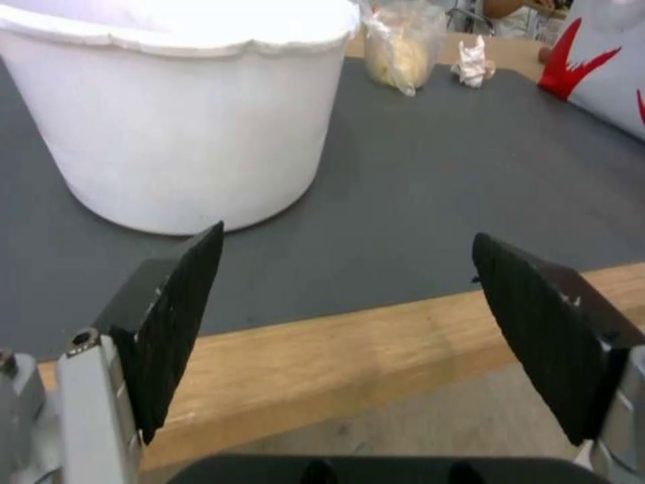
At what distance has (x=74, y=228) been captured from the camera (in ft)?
0.642

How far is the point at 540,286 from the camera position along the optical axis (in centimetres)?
9.4

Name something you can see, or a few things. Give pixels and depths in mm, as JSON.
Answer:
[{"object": "bowl", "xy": [181, 113], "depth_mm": 152}]

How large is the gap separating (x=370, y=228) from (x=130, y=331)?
180 millimetres

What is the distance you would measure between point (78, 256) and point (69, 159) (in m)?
0.040

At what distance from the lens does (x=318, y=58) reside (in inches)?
6.84

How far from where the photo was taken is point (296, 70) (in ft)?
0.545

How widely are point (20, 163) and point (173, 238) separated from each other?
13.0cm

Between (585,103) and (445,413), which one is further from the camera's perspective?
(445,413)

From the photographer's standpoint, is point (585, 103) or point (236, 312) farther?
point (585, 103)

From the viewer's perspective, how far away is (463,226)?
0.253m

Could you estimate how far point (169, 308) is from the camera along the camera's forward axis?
0.090 metres

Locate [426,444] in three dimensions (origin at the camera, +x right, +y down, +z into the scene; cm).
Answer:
(26.2, 37.4, 80.8)

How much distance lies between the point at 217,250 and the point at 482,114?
0.408 metres

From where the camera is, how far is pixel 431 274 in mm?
213

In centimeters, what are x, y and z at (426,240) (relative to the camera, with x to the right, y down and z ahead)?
(7.6, -0.2, 23.6)

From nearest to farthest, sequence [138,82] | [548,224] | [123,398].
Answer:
[123,398], [138,82], [548,224]

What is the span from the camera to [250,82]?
0.506 ft
